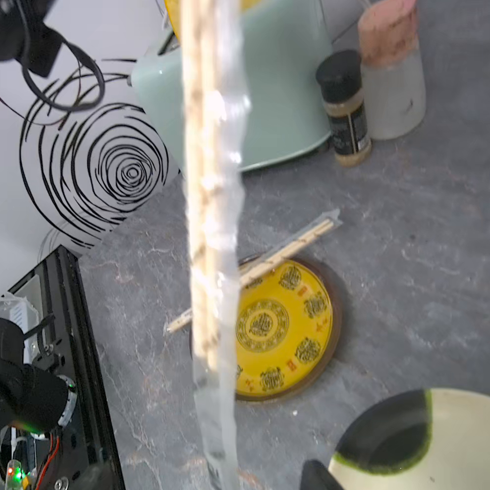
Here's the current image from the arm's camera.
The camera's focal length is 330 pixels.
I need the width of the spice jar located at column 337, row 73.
1.4 inches
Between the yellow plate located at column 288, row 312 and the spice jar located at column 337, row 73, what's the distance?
8.4 inches
